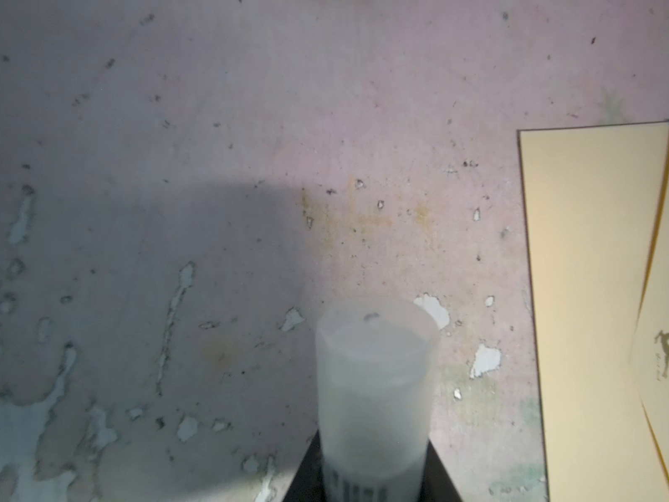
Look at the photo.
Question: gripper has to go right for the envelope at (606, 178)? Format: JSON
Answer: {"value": true}

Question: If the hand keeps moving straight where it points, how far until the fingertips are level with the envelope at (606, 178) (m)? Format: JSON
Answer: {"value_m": 0.080}

